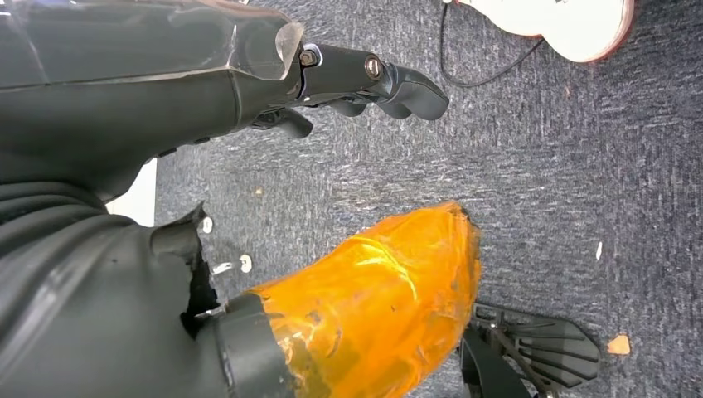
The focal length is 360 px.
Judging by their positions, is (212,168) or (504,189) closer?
(504,189)

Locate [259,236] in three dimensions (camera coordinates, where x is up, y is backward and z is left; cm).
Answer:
(-9.1, -93.7, 23.8)

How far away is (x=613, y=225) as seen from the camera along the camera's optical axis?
1.603ft

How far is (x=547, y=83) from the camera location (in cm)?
54.3

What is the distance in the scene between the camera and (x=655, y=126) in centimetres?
46.6

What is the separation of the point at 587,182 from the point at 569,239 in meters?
0.09

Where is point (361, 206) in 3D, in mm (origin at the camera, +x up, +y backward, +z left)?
(-9, -744, -20)

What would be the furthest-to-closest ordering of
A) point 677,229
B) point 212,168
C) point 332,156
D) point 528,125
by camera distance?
point 212,168 > point 332,156 > point 528,125 > point 677,229

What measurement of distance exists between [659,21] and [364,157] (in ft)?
1.61

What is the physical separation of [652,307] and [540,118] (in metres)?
0.30

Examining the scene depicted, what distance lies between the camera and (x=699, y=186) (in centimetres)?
43.8

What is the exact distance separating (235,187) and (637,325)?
909 millimetres

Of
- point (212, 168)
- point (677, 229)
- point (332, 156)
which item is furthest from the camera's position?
point (212, 168)

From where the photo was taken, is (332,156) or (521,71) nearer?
(521,71)

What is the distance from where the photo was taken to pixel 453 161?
62.9 cm

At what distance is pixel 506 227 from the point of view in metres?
0.57

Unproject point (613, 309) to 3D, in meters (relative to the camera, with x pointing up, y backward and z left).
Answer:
(-0.147, -0.485, -0.358)

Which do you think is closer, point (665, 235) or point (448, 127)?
point (665, 235)

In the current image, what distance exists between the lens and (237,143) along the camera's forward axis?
1.00 m

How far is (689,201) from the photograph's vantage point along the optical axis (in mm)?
443

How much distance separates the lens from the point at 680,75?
1.488ft

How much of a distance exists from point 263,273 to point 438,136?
56.0 cm

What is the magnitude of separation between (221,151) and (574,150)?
88.6 centimetres
